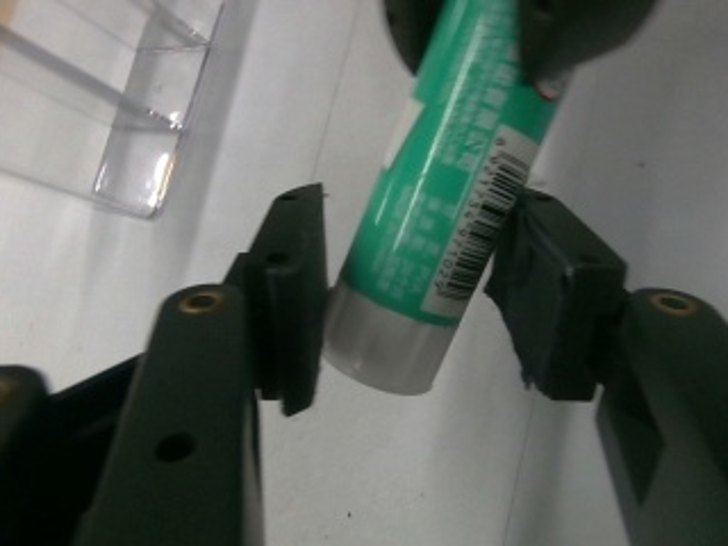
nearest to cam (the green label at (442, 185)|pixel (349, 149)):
the green label at (442, 185)
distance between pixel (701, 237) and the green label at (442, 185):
84 mm
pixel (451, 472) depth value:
137 mm
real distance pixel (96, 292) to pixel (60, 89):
94 mm
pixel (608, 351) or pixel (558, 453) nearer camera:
pixel (608, 351)
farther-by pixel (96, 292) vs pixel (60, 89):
55 mm
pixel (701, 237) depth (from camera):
117 mm
